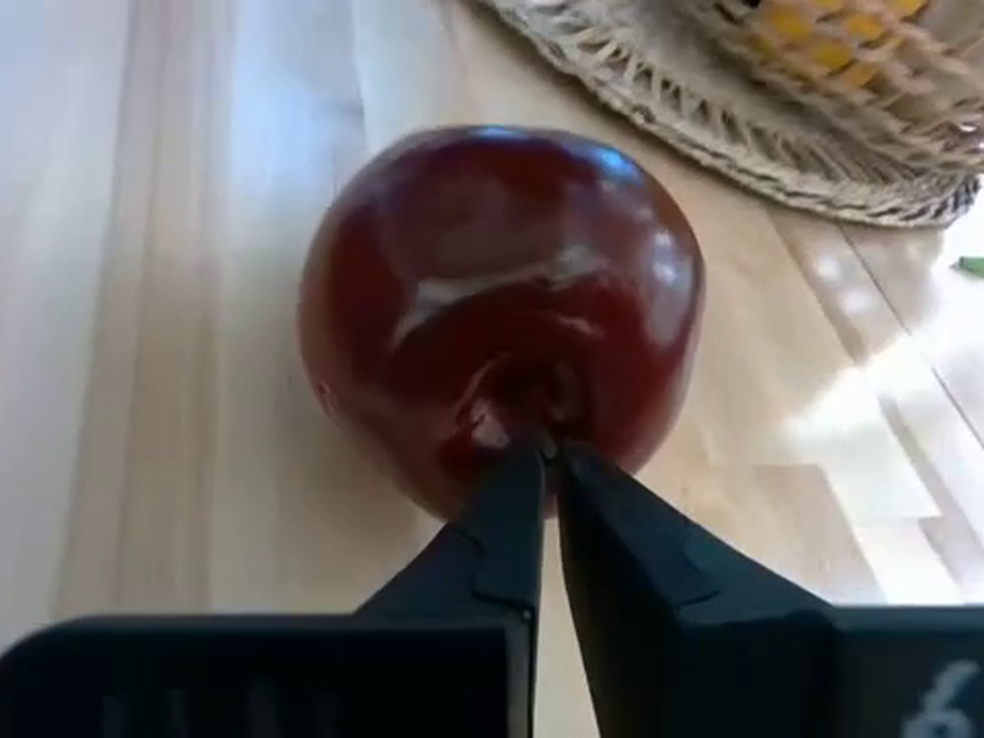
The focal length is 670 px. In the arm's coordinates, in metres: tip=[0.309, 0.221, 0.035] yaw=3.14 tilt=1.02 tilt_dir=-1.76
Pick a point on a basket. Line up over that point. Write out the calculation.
Basket: pixel (976, 85)
Going straight down, the gripper lands at: (482, 585)
Error right in the picture ~ 0.193 m
Error up in the picture ~ 0.209 m
Picture right, in the arm's axes = (cos(yaw), sin(yaw)) = (cos(3.14), sin(3.14)) = (-1.000, 0.002)
Picture up, in the arm's axes = (-sin(yaw), cos(yaw)) = (-0.002, -1.000)
Move = error right * picture right + error up * picture up = 0.193 * (-1.000, 0.002) + 0.209 * (-0.002, -1.000) = (-0.193, -0.209) m
Goal = tip + move = (0.309, 0.221) + (-0.193, -0.209) = (0.116, 0.012) m
Length of the move = sqrt((-0.193)**2 + (-0.209)**2) = 0.284 m
Lined up to begin with (within 0.02 m)? 0.284 >= 0.02, so no
